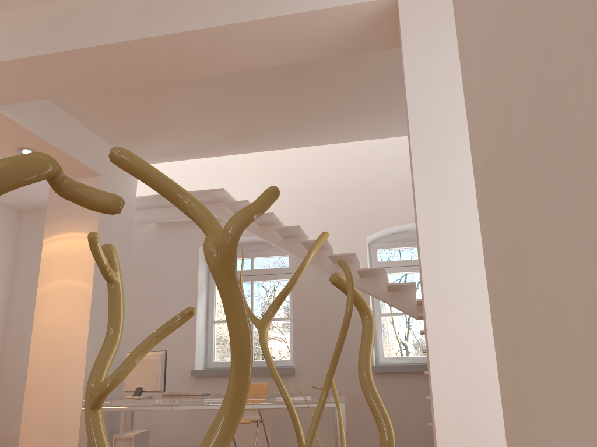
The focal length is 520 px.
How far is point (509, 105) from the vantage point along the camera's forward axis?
0.28 m

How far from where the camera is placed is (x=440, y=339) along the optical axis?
2.40 m

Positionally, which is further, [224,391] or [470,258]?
[224,391]

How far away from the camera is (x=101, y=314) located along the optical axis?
5257mm

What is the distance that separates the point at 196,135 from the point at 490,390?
4095mm

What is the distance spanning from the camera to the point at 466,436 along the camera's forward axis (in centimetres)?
227

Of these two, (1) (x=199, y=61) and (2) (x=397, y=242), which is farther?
(2) (x=397, y=242)

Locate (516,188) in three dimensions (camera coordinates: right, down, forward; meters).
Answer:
(0.12, -0.02, 0.28)

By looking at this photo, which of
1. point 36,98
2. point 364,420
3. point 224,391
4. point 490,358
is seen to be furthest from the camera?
point 224,391

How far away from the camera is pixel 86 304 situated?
5116 mm

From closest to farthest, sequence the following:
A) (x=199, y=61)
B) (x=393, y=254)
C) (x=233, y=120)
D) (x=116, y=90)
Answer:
(x=199, y=61), (x=116, y=90), (x=233, y=120), (x=393, y=254)

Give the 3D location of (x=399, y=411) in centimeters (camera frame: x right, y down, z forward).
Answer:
(118, 219, 602)

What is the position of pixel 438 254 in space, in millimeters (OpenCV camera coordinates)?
(679, 148, 2505)

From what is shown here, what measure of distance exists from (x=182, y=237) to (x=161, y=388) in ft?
9.31

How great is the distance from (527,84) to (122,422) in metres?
7.37

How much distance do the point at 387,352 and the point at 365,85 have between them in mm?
4969

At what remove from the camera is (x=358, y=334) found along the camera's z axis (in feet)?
20.8

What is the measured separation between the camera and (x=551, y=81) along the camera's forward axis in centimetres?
20

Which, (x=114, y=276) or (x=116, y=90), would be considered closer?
(x=114, y=276)

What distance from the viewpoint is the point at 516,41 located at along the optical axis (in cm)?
26

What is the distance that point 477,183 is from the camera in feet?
1.41

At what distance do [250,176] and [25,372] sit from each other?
13.6ft

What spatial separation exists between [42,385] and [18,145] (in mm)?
2297
